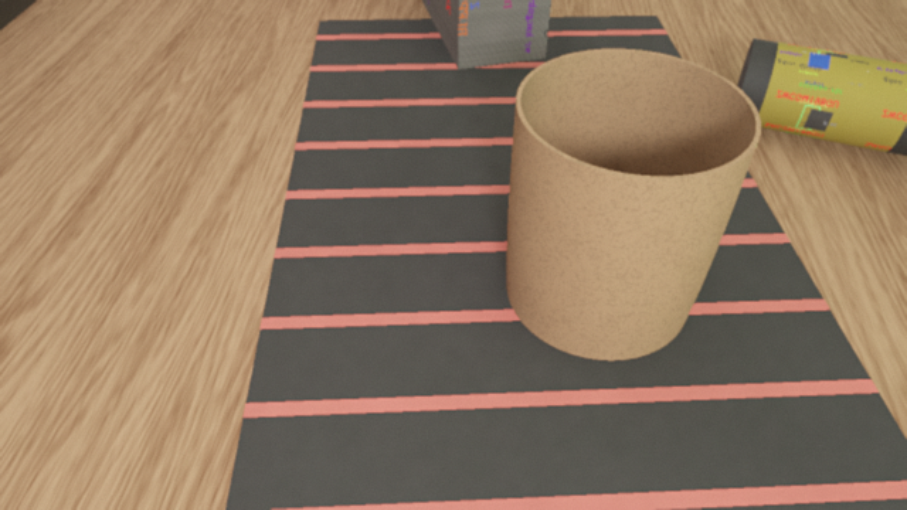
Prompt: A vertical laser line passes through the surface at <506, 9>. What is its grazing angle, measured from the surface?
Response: 0 deg

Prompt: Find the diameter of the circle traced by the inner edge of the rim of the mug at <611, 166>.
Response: 0.096 meters

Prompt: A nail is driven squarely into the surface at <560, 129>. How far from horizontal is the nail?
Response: 1 deg

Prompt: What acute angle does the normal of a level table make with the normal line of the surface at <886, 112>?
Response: 70 deg

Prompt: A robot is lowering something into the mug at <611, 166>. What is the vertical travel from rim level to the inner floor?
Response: 0.105 meters

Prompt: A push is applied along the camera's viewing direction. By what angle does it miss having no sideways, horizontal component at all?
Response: 46 deg

